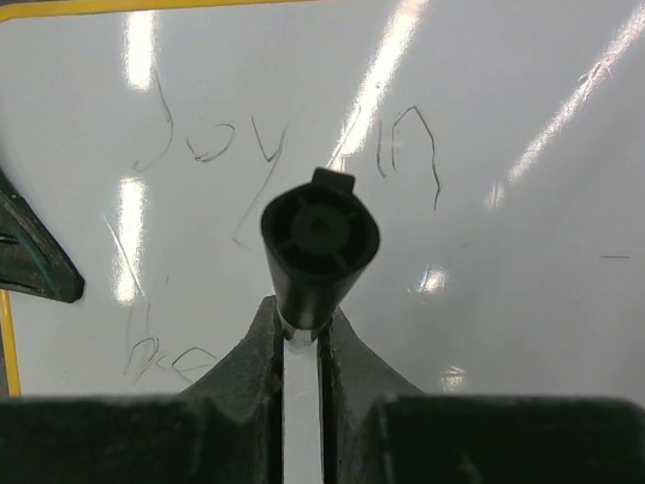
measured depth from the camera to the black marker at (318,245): 7 cm.
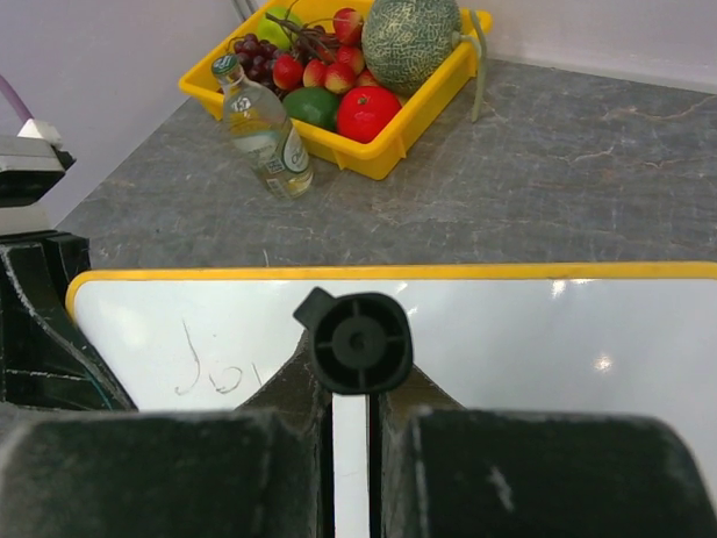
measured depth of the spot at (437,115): 54 cm.
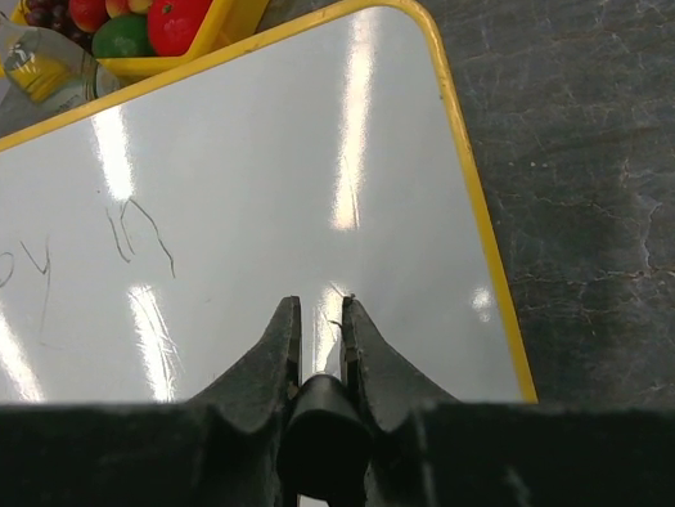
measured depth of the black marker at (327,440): 8 cm.
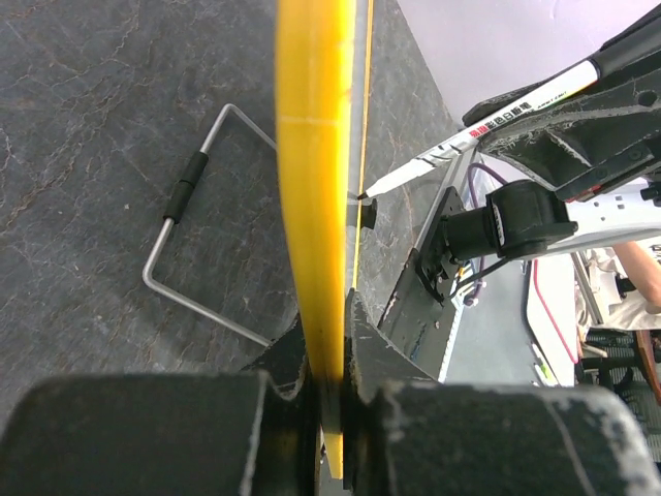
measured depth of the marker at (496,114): 20 cm.
